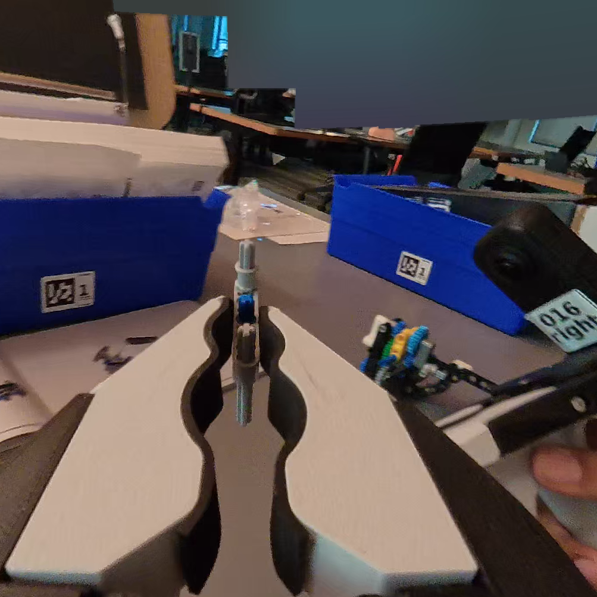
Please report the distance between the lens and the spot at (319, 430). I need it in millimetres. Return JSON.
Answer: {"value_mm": 86}
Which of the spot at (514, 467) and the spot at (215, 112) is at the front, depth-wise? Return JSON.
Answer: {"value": "spot at (514, 467)"}
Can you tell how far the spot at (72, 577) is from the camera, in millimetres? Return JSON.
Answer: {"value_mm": 57}
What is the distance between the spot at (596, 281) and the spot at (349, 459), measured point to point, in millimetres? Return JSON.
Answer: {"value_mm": 223}
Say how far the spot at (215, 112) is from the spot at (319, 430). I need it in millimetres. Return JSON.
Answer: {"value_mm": 2836}
